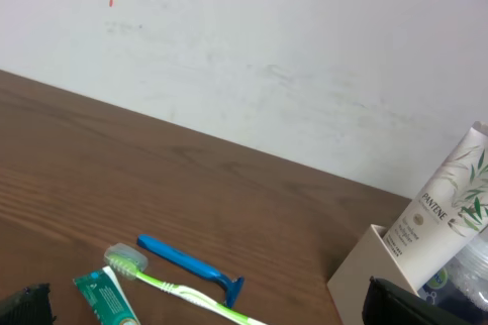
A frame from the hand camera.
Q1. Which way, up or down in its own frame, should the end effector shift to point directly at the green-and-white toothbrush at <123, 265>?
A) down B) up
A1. A) down

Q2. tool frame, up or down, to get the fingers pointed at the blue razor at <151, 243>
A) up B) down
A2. B) down

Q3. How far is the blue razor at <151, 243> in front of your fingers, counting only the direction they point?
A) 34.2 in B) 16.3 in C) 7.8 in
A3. C) 7.8 in

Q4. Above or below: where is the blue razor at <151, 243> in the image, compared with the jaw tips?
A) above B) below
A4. A) above

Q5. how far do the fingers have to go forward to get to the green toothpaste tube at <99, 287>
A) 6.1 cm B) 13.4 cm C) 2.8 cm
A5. B) 13.4 cm

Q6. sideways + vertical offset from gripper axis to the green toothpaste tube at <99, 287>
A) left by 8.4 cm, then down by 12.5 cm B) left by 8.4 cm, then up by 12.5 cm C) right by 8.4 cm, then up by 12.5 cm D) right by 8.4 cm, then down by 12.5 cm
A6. A) left by 8.4 cm, then down by 12.5 cm

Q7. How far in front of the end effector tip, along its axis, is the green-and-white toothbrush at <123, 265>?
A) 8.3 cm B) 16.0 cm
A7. B) 16.0 cm

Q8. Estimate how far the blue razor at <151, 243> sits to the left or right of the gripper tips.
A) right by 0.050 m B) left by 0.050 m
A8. B) left by 0.050 m

